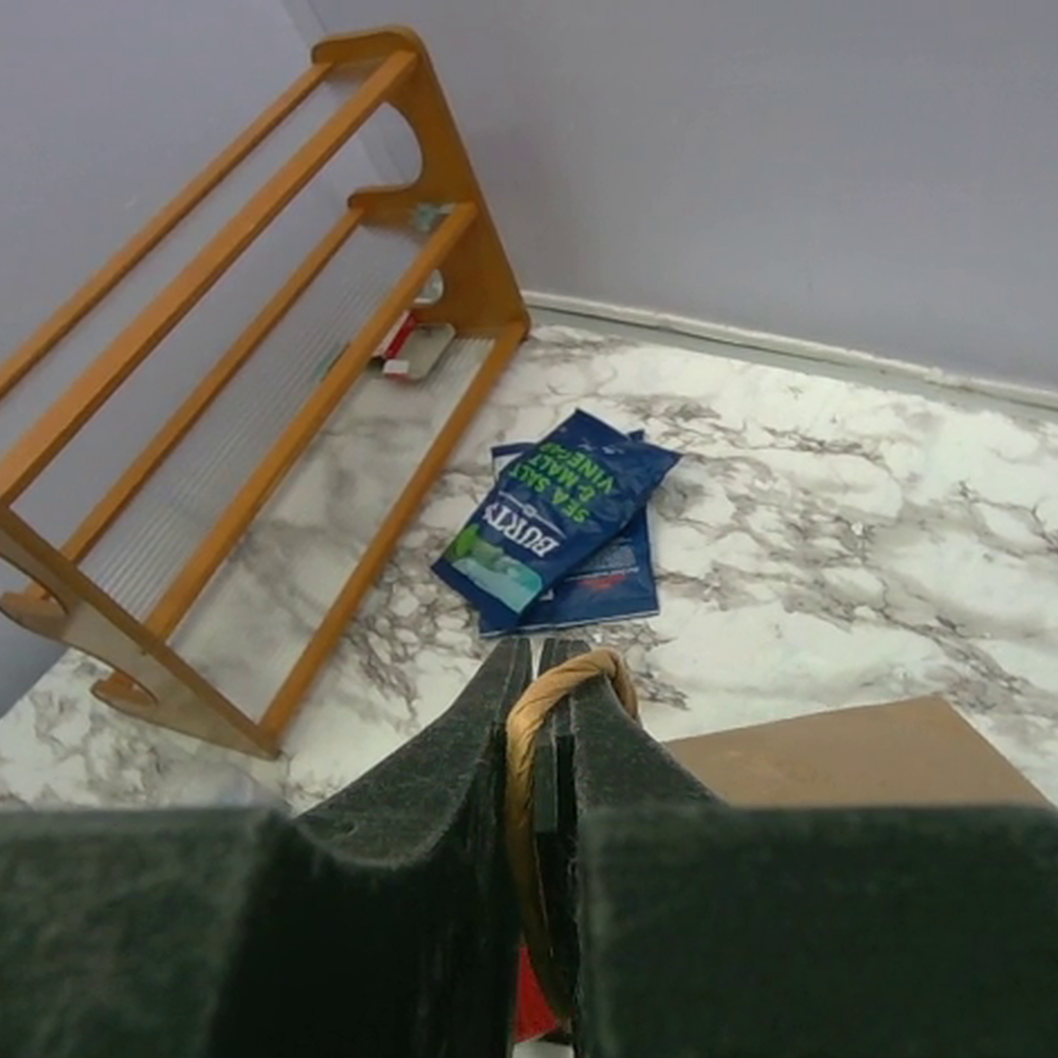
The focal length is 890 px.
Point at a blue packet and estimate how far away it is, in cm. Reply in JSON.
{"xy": [587, 477], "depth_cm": 68.9}
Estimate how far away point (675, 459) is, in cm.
68.8
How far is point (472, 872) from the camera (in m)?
0.066
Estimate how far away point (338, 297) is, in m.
0.787
